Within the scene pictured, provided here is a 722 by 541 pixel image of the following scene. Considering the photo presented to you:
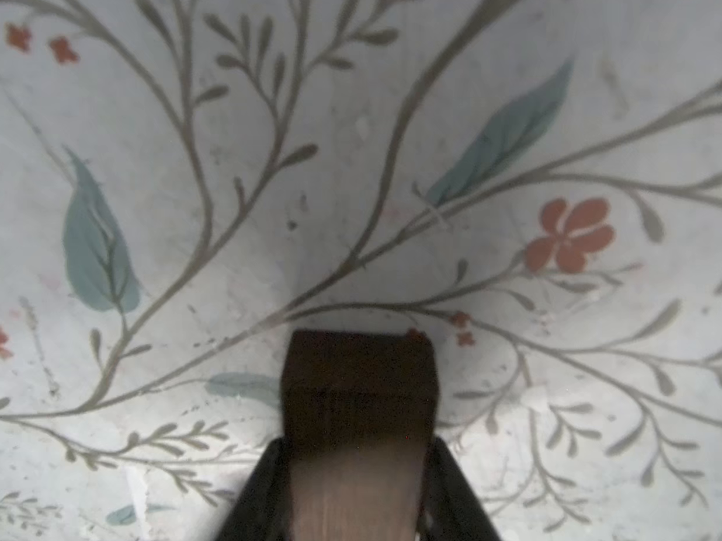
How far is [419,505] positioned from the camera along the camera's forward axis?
90 millimetres

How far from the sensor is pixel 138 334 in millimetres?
88

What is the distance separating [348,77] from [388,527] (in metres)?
0.090

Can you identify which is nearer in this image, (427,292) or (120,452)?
(427,292)

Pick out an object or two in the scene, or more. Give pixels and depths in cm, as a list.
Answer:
- dark brown block [358,407]: 7.7 cm

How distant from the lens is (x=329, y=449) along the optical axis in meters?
0.083

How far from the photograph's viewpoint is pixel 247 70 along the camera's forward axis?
0.060 metres

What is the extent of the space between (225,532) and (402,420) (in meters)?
0.035

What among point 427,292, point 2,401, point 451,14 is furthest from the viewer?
point 2,401

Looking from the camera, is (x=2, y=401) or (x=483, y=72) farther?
(x=2, y=401)

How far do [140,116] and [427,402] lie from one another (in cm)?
6.9

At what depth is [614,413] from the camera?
94 mm

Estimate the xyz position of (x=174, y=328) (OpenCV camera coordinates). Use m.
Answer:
(-0.040, 0.011, 0.087)

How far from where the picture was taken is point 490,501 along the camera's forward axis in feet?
0.368

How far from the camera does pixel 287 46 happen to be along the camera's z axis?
58mm

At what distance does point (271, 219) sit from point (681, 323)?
0.084 metres

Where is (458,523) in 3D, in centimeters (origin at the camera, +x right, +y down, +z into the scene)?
(1.6, 4.0, 7.0)

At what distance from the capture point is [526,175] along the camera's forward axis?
0.067 meters
